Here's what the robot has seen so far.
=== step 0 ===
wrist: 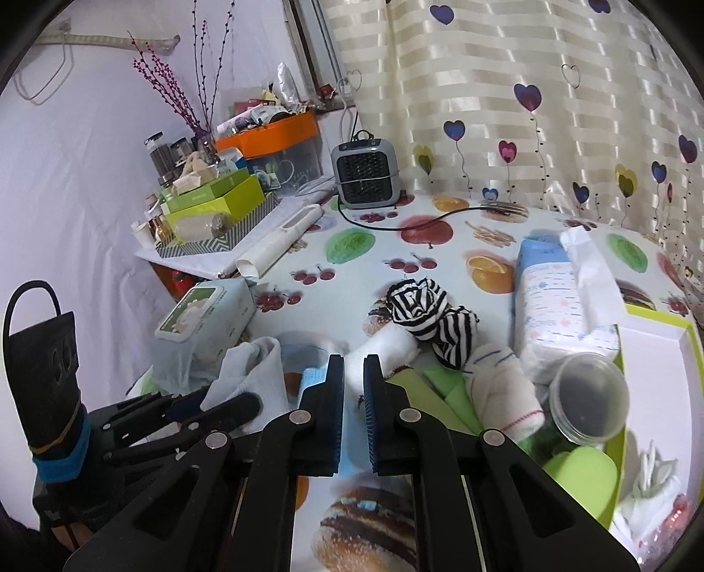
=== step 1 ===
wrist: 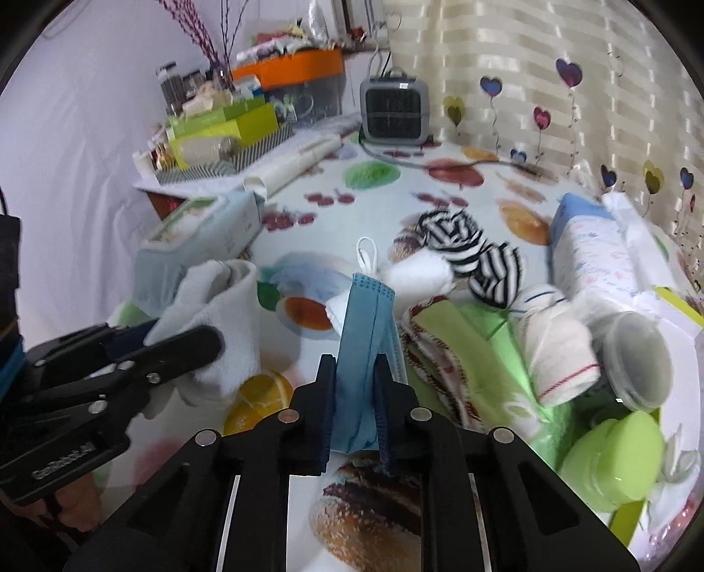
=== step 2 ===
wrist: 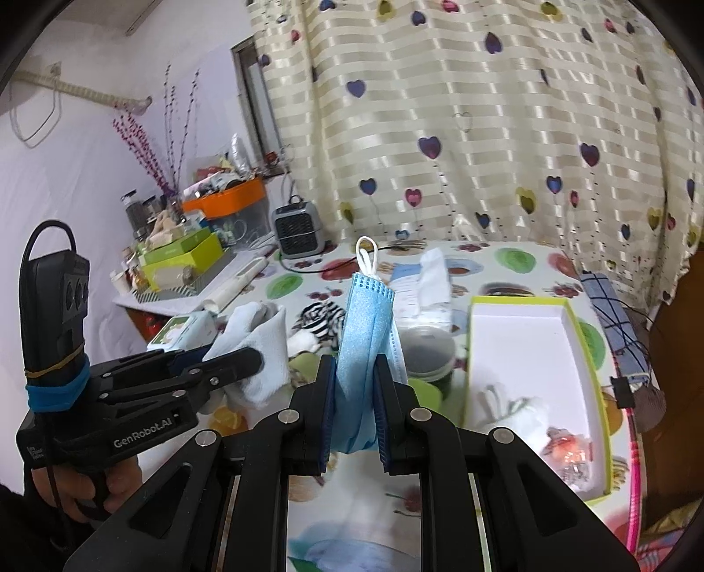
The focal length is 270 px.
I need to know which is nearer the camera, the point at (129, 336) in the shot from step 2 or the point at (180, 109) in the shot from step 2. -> point at (180, 109) in the shot from step 2
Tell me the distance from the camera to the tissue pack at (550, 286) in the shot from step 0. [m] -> 0.180
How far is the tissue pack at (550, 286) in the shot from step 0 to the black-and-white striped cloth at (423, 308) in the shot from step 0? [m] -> 0.120
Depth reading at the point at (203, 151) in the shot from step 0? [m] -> 0.740
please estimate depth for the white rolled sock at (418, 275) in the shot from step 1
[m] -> 0.196
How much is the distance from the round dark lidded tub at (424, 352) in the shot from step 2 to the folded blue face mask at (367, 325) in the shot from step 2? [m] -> 0.160
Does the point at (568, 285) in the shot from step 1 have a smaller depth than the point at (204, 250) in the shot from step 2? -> yep
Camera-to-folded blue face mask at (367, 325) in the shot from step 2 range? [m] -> 0.121
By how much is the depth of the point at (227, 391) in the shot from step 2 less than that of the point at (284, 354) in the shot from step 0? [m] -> 0.127
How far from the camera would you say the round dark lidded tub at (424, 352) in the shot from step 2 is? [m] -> 0.260
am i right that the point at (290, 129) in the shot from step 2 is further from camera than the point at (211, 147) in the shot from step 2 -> nope
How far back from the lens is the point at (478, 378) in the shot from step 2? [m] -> 0.278
